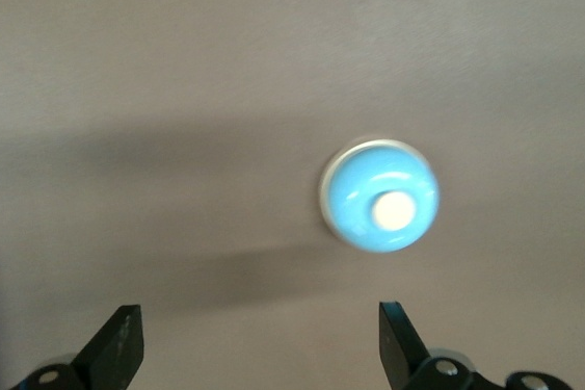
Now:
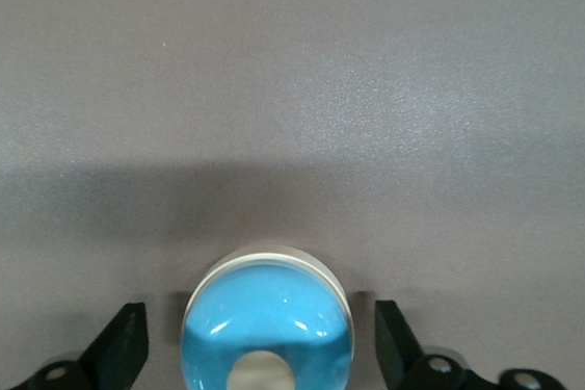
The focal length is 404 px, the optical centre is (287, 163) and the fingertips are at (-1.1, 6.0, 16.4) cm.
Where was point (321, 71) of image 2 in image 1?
[402, 15]
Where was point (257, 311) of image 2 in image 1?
[381, 173]
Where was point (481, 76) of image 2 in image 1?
[511, 12]
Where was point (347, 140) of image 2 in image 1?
[420, 63]
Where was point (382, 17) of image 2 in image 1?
out of view
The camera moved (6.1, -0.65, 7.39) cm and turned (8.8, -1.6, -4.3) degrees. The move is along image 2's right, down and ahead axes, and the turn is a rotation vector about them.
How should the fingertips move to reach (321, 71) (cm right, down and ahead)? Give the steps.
In image 1: (402, 15)
Lens distortion: small
With the camera's turn undone = (402, 15) rotated by (-8.8, 1.6, 4.3) degrees = (417, 90)
Disparity in x = 417 - 321 = 96 px
Pixels from centre = 417 - 287 = 130 px
Depth = (focal length * move right - pixels from centre * move ahead) / disparity = (404 * 6.1 - 130 * 7.39) / 96 = (2464.4 - 960.7) / 96 = 1503.7 / 96 = 15.7 cm
Right of the camera = (x - centre x) * depth / focal length = (321 - 287) * 15.7 / 404 = 1.3 cm
Down from the camera = (y - centre y) * depth / focal length = (71 - 163) * 15.7 / 404 = -3.6 cm
From the fingertips = (right, down, depth) - fingertips = (1.3, -3.6, 15.7) - (-1.1, 6.0, 16.4) = (2.4, -9.6, -0.7) cm
Between the fingers? no
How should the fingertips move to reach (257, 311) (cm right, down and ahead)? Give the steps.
In image 1: (381, 173)
Lens distortion: small
With the camera's turn undone = (381, 173) rotated by (-8.8, 1.6, 4.3) degrees = (391, 244)
Disparity in x = 391 - 257 = 134 px
Pixels from centre = 391 - 287 = 104 px
Depth = (focal length * move right - pixels from centre * move ahead) / disparity = (404 * 6.1 - 104 * 7.39) / 134 = (2464.4 - 768.56) / 134 = 1695.84 / 134 = 12.7 cm
Right of the camera = (x - centre x) * depth / focal length = (257 - 287) * 12.7 / 404 = -0.9 cm
Down from the camera = (y - centre y) * depth / focal length = (311 - 163) * 12.7 / 404 = 4.7 cm
From the fingertips = (right, down, depth) - fingertips = (-0.9, 4.7, 12.7) - (-1.1, 6.0, 16.4) = (0.2, -1.3, -3.7) cm
Between the fingers? maybe
